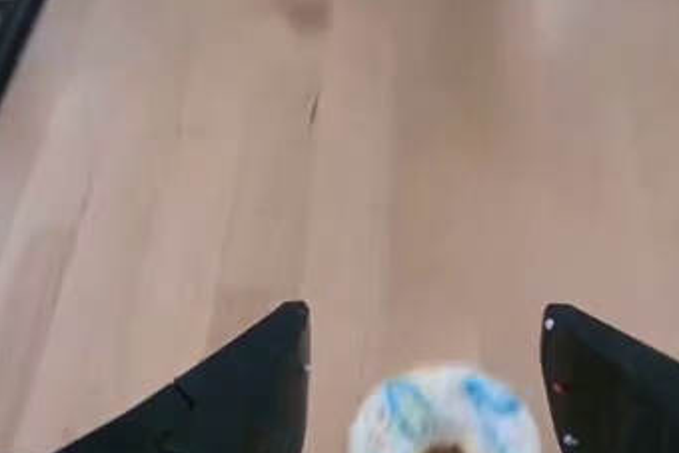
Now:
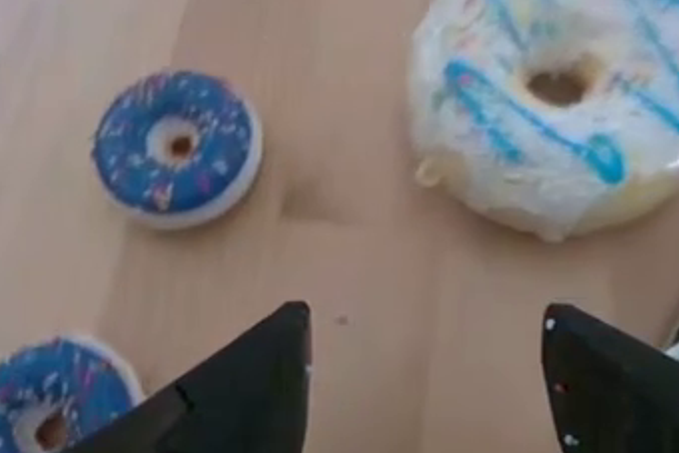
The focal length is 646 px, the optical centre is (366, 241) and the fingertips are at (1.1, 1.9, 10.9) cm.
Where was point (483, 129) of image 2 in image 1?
out of view
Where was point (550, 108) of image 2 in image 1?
out of view
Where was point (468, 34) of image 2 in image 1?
[382, 439]
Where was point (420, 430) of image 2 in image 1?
out of view
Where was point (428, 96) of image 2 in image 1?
out of view
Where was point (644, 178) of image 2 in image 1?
out of view
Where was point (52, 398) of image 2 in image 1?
out of view
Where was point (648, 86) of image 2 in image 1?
out of view
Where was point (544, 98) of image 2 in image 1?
out of view
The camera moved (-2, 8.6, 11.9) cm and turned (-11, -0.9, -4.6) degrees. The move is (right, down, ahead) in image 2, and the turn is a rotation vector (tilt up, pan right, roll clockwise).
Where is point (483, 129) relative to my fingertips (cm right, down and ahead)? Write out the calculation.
In image 1: out of view, so can't triangulate
Depth ≈ 16.0 cm
Right of the camera = (x - centre x) · depth / focal length = (483 - 366) · 16.0 / 646 = 2.9 cm
Down from the camera = (y - centre y) · depth / focal length = (129 - 241) · 16.0 / 646 = -2.8 cm
From the fingertips = (right, down, depth) - fingertips = (2.9, -2.8, 16.0) - (1.1, 1.9, 10.9) = (1.8, -4.7, 5.1) cm
Would the fingertips close on that exact spot? no
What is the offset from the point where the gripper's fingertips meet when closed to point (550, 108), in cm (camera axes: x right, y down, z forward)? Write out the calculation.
In image 1: out of view, so can't triangulate
Depth ≈ 16.2 cm
Right of the camera = (x - centre x) · depth / focal length = (550 - 366) · 16.2 / 646 = 4.6 cm
Down from the camera = (y - centre y) · depth / focal length = (108 - 241) · 16.2 / 646 = -3.3 cm
From the fingertips = (right, down, depth) - fingertips = (4.6, -3.3, 16.2) - (1.1, 1.9, 10.9) = (3.5, -5.2, 5.3) cm
Would the fingertips close on that exact spot? no
